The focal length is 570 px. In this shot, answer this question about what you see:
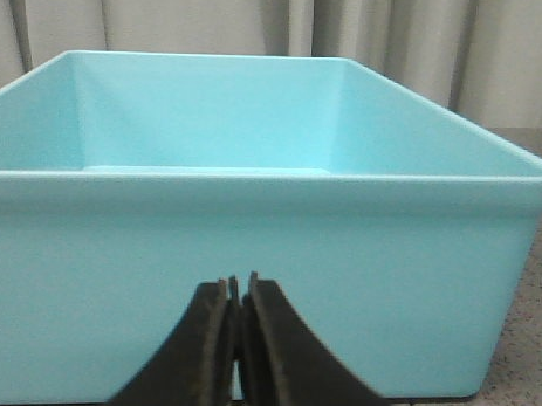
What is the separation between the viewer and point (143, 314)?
0.21 m

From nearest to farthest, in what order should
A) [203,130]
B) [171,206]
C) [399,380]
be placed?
[171,206] < [399,380] < [203,130]

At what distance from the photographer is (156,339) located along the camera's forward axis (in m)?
0.22

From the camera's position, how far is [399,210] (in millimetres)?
203

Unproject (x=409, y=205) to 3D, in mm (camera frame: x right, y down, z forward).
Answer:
(48, 1, 202)

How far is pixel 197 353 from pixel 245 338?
0.089ft

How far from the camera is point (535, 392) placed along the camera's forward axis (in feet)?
0.85

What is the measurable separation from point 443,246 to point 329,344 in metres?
0.06

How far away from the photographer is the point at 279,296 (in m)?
0.11

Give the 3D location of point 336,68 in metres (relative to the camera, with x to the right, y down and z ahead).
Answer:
(0.055, -0.114, 0.489)

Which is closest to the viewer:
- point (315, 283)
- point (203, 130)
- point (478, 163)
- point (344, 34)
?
point (315, 283)

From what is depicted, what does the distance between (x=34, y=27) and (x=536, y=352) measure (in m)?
0.56

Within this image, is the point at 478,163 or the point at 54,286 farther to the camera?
the point at 478,163

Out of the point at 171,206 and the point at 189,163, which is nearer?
the point at 171,206

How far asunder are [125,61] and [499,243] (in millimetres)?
349

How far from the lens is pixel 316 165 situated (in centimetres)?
51.9

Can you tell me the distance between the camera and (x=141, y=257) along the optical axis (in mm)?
199

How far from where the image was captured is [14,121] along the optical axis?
0.31 metres

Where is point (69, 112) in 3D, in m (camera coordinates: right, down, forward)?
(-0.157, -0.070, 0.439)

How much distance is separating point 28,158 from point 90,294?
0.524 ft

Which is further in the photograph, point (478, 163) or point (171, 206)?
point (478, 163)

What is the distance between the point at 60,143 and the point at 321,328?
267mm

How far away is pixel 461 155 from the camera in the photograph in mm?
280
